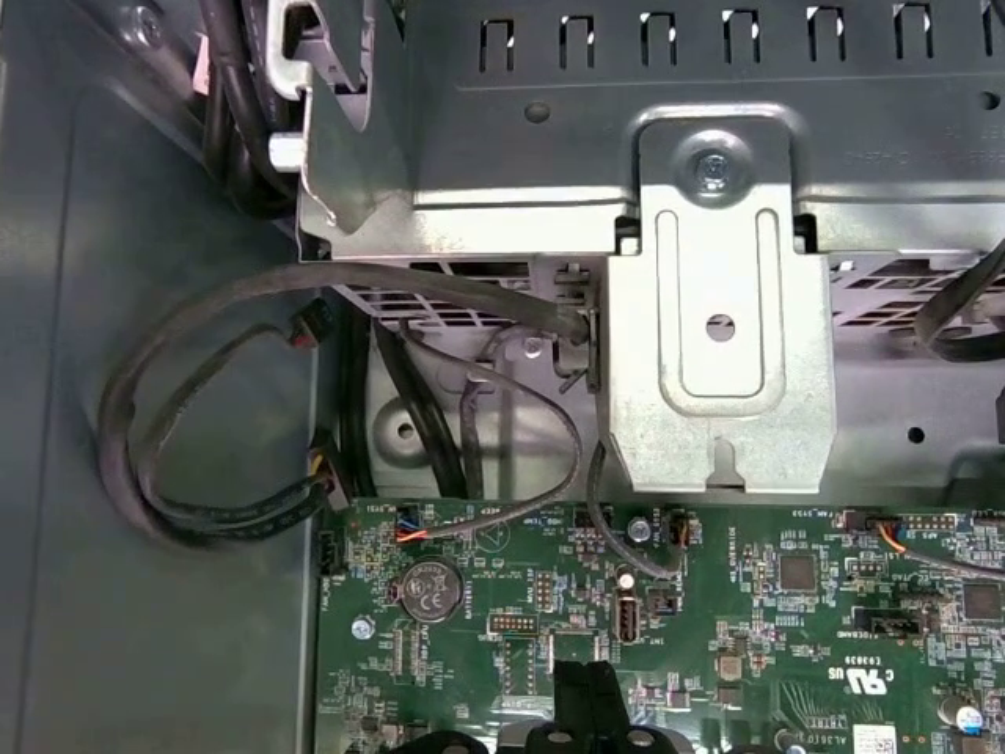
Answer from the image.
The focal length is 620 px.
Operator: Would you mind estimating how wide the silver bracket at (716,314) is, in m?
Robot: The silver bracket at (716,314): about 0.048 meters.
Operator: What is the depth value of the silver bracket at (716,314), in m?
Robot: The silver bracket at (716,314) sits about 0.136 meters away.
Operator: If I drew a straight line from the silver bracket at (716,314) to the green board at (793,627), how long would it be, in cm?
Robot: About 12.7 centimeters.
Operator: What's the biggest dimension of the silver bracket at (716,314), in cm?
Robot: Roughly 8.1 centimeters.
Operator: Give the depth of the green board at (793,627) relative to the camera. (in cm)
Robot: Close to 20.4 centimeters.
